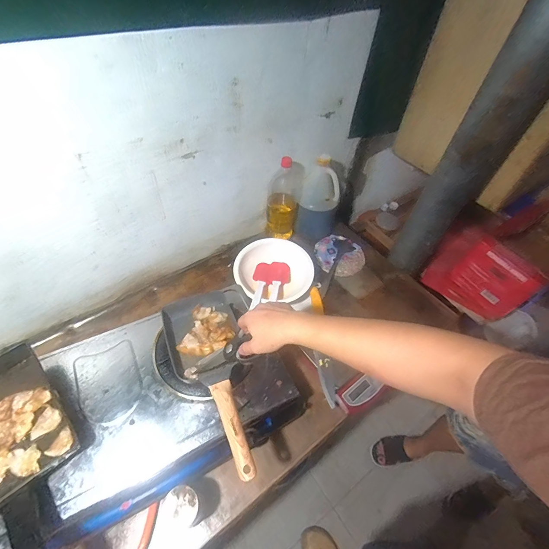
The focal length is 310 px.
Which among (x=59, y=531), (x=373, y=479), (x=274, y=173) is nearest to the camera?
(x=59, y=531)

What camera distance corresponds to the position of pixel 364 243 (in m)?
1.069

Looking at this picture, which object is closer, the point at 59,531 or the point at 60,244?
the point at 59,531

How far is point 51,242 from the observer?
0.670 m

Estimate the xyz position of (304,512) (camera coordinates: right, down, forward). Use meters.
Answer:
(0.111, 0.894, 1.149)

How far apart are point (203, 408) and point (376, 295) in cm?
58.0

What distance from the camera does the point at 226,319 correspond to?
70.9cm

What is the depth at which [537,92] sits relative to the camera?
552 mm

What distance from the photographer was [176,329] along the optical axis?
68.2 centimetres

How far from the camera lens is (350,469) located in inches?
48.57

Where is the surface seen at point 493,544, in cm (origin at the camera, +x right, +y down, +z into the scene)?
(77.5, 95.3, 107.9)

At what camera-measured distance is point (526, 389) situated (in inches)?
10.33

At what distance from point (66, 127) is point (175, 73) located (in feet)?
0.721

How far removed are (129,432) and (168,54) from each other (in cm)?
70.2

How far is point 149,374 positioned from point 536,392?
0.639m

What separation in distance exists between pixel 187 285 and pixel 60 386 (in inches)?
15.85

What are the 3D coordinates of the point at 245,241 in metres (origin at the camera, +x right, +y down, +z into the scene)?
(-0.099, -0.113, 1.040)

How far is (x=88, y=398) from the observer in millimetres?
613

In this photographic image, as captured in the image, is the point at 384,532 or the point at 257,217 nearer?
the point at 257,217

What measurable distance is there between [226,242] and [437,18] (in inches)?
31.70

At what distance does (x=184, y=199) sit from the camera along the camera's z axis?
79.1 cm

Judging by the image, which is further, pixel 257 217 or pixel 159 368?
pixel 257 217

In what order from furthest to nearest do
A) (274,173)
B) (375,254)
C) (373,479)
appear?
1. (373,479)
2. (375,254)
3. (274,173)
